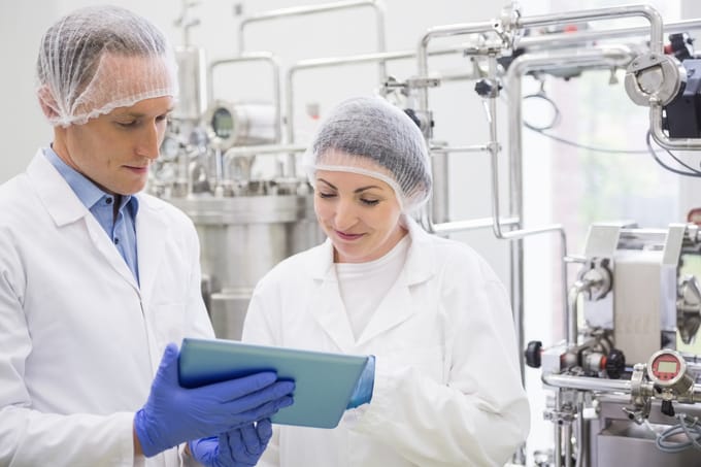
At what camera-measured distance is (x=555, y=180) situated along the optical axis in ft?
13.2

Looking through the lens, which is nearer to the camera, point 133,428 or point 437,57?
point 133,428

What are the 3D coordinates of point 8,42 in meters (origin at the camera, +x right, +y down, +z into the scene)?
(-1.54, -0.86, 3.72)

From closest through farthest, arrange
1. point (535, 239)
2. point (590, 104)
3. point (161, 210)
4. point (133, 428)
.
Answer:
point (133, 428) → point (161, 210) → point (535, 239) → point (590, 104)

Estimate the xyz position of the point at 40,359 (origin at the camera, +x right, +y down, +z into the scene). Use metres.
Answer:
(-0.45, 0.18, 1.20)

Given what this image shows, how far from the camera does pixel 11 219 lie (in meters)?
1.21

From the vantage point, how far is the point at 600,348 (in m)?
1.70

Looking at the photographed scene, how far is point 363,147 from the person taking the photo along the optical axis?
1368 millimetres

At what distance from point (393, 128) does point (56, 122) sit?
542 mm

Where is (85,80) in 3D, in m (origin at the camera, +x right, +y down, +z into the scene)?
(-0.40, -0.23, 1.23)

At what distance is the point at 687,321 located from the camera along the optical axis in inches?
64.2

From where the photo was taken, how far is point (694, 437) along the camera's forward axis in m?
1.53

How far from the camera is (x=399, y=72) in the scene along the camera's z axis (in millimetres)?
3227

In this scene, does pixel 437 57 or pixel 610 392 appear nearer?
pixel 610 392

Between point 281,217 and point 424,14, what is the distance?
107cm

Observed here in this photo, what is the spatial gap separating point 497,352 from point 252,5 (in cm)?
263

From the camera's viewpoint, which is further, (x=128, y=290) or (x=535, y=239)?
(x=535, y=239)

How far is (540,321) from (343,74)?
1.27 m

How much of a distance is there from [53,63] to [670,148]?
1116 millimetres

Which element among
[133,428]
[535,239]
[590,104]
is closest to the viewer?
[133,428]

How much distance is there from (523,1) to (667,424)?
6.01 ft

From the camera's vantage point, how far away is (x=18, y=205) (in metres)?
1.24

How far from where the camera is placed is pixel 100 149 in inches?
49.3
